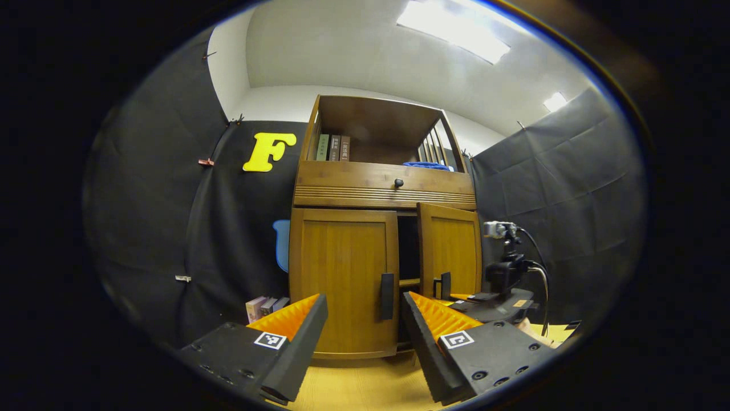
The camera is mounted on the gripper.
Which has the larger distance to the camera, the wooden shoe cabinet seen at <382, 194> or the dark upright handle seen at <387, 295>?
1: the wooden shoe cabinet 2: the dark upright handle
1
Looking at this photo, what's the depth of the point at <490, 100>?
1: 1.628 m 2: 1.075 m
1
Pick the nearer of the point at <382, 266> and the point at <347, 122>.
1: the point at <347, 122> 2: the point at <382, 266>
2
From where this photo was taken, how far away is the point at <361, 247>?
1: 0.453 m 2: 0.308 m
1
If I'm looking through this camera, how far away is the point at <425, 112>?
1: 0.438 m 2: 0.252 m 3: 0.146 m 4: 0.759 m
4
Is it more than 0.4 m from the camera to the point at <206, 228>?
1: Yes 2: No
1
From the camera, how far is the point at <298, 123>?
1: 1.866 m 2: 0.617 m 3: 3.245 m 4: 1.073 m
4
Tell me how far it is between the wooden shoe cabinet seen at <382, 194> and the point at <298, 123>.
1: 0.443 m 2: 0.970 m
2
